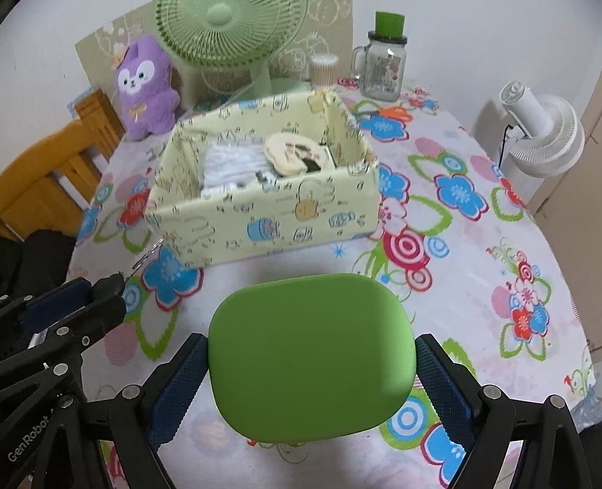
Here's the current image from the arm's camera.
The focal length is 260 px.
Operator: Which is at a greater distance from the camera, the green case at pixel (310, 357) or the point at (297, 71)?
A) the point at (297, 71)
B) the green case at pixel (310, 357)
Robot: A
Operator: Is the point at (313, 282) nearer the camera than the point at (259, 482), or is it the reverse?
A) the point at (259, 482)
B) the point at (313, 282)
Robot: B
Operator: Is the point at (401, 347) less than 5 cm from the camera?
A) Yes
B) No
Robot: B
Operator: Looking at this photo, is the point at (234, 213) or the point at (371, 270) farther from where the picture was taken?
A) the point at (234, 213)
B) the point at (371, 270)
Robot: B
